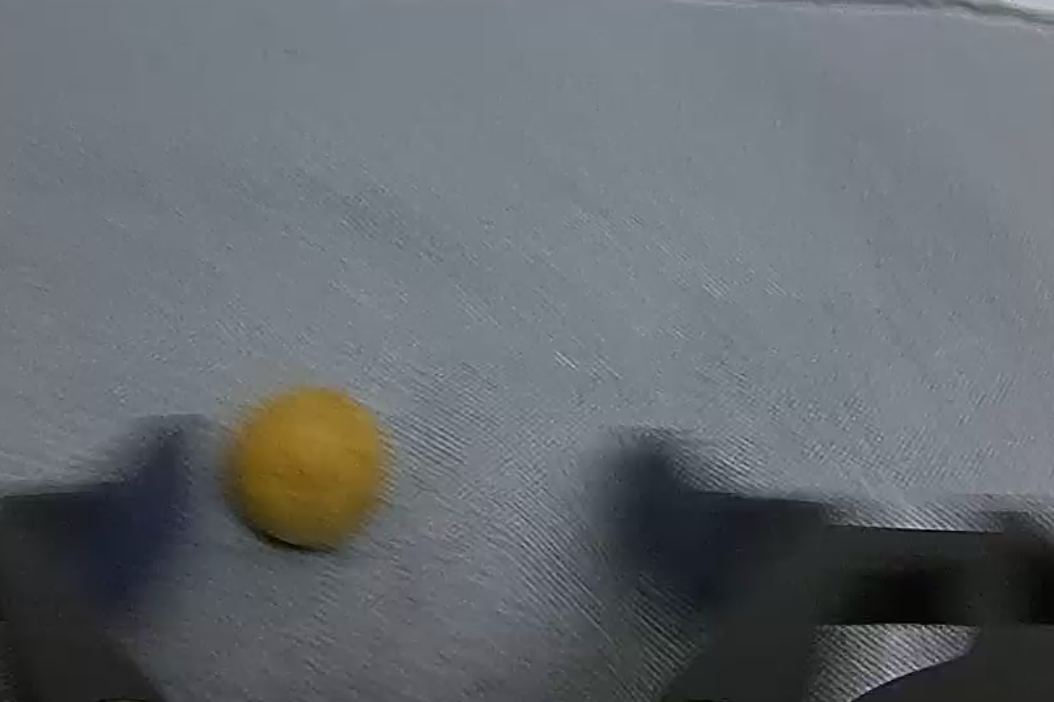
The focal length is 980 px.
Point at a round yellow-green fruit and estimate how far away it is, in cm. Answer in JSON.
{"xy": [309, 450], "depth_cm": 14.7}
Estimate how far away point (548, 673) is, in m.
0.129
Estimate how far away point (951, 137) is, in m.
0.244
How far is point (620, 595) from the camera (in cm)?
14.0
